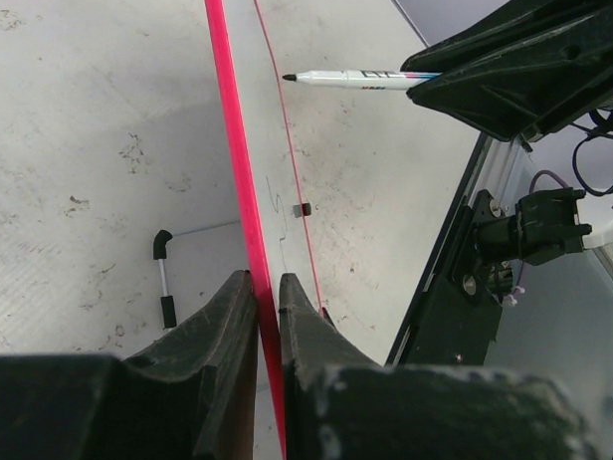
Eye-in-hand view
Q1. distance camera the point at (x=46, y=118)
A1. Its depth is about 13.1 inches.

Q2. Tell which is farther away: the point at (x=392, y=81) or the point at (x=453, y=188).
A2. The point at (x=453, y=188) is further away.

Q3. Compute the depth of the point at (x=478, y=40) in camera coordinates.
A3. Looks like 9.9 inches.

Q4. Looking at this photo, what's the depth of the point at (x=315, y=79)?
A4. 8.9 inches.

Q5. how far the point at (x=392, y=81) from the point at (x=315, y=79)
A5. Roughly 1.8 inches in a straight line.

